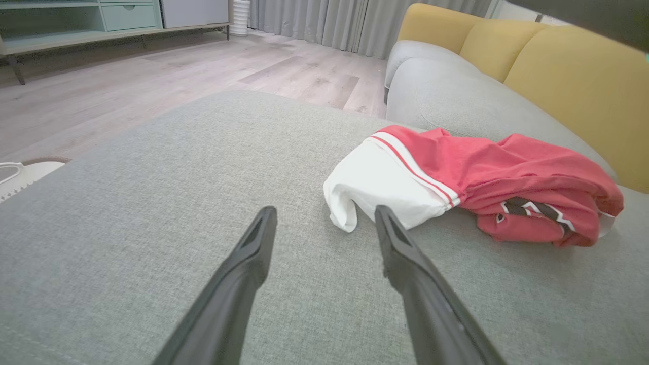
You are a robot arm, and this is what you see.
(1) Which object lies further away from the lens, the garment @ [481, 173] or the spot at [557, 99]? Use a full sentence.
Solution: Of the garment @ [481, 173] and the spot at [557, 99], the one sitting further away is the spot at [557, 99].
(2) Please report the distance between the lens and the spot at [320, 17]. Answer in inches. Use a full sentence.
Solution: Looking through the camera, the spot at [320, 17] is about 128.6 in away.
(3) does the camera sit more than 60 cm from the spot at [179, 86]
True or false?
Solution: true
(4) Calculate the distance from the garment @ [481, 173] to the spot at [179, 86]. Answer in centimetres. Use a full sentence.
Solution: The straight-line distance between the garment @ [481, 173] and the spot at [179, 86] is 163.4 cm.
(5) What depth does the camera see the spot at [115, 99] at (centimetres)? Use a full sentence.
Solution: The distance from the camera to the spot at [115, 99] is 115.6 cm.
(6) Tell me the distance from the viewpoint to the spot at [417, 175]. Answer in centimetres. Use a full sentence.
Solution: The range from the camera to the spot at [417, 175] is 21.7 cm.
